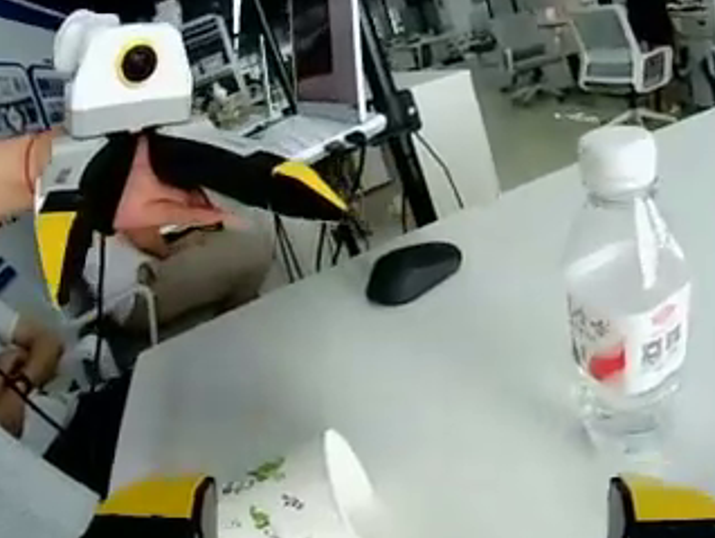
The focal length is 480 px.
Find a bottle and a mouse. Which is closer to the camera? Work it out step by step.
Bottle: at (628, 278), depth: about 17.5 cm
Mouse: at (403, 273), depth: about 44.4 cm
Compare the depths: 17.5 < 44.4
Closer: bottle
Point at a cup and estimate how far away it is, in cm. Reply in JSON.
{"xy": [302, 507], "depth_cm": 20.4}
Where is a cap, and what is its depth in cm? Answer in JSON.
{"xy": [617, 154], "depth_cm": 15.9}
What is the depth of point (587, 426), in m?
0.25
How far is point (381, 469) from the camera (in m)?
0.28
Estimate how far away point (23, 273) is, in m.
1.51
